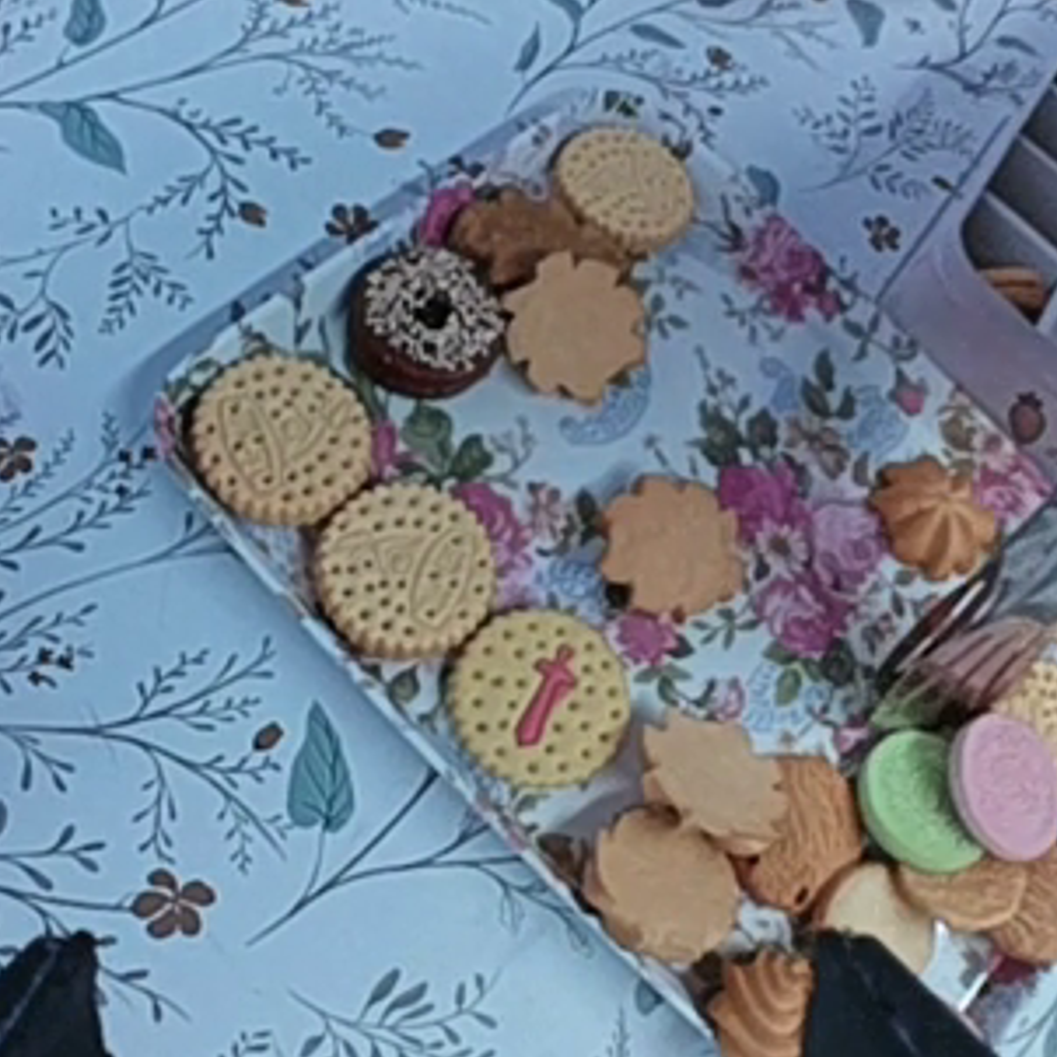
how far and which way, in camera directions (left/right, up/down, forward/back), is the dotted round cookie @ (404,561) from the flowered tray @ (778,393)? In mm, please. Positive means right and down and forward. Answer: [-116, +44, -64]
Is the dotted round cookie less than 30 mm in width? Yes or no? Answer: no
